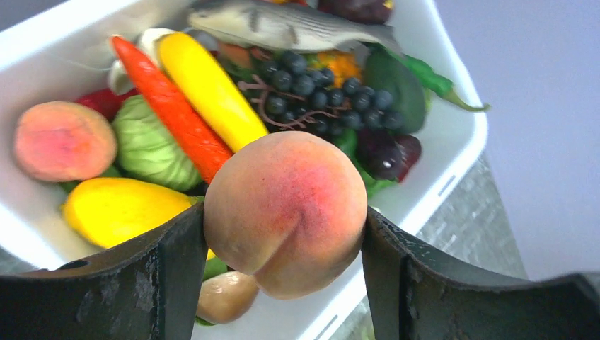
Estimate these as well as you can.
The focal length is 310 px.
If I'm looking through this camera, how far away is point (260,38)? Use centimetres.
Estimated at 27.7 cm.

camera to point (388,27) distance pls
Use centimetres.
Looks like 33.2 cm.

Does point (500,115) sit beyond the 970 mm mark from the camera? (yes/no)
No

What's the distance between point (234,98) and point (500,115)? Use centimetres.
The distance is about 52.6 cm.

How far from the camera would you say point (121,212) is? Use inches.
It's 8.9 in away.

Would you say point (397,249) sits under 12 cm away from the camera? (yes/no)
Yes

